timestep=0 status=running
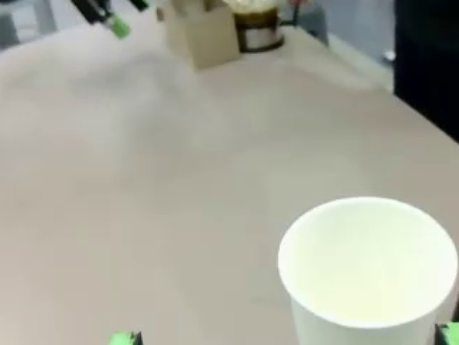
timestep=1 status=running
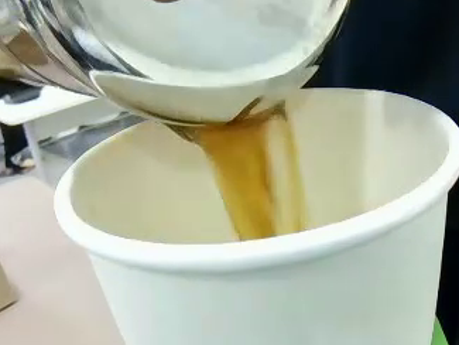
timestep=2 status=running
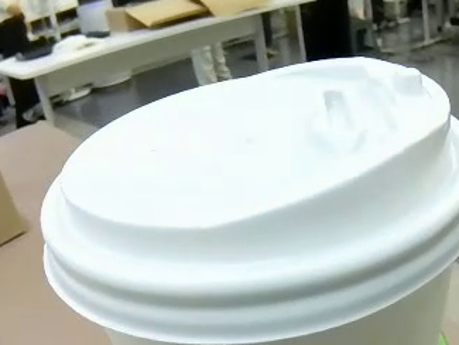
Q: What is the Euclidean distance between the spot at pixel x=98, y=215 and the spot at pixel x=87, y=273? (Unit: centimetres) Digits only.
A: 0.9
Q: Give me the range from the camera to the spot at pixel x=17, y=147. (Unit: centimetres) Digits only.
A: 74.5
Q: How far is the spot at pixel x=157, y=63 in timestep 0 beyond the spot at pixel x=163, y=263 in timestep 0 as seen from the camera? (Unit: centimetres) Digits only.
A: 38.3
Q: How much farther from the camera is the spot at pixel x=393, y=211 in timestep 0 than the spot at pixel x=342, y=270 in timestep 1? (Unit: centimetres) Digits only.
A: 19.8
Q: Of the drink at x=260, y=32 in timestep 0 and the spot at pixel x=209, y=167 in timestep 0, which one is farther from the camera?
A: drink at x=260, y=32 in timestep 0
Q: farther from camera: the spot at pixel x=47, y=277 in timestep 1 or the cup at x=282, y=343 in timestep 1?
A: spot at pixel x=47, y=277 in timestep 1
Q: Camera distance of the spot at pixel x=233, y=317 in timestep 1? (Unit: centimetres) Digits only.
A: 7.0
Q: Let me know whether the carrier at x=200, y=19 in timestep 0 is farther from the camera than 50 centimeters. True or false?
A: true
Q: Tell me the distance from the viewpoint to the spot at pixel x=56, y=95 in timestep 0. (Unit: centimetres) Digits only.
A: 83.3
